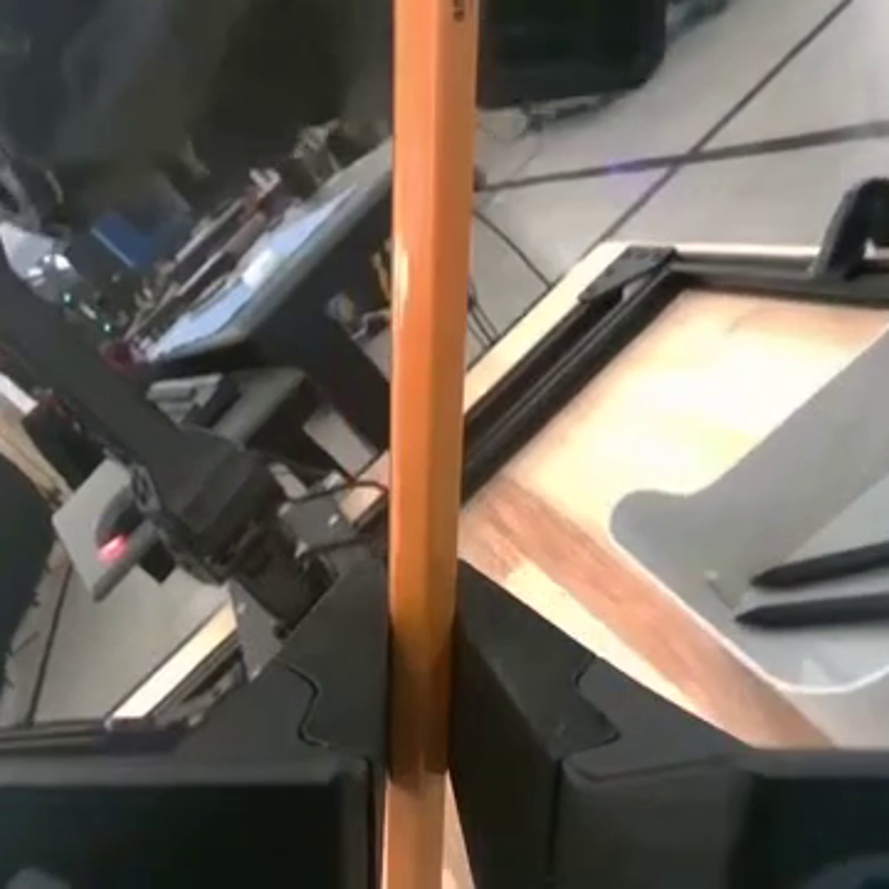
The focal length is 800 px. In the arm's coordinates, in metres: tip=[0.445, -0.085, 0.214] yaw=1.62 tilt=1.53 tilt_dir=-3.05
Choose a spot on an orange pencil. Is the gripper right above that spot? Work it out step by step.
Orange pencil: at (421, 371)
Spot straight below the gripper: below the image
Offset right in the image ≈ 0.021 m
Offset up in the image ≈ -0.015 m (measured parallel to the ground, though from here the point appears above the landing spot)
Image right, in the arm's axes = (cos(yaw), sin(yaw)) = (cos(1.62), sin(1.62)) = (-0.049, 0.999)
Image up, in the arm's axes = (-sin(yaw), cos(yaw)) = (-0.999, -0.049)
Move = offset right × image right + offset up × image up = 0.021 × (-0.049, 0.999) + (-0.015) × (-0.999, -0.049) = (0.014, 0.022) m
Goal = tip + move = (0.445, -0.085) + (0.014, 0.022) = (0.459, -0.063) m
Length of the move = √(0.014² + 0.022²) = 0.026 m
Lined up (within 0.02 m)? 0.026 ≥ 0.02, so no
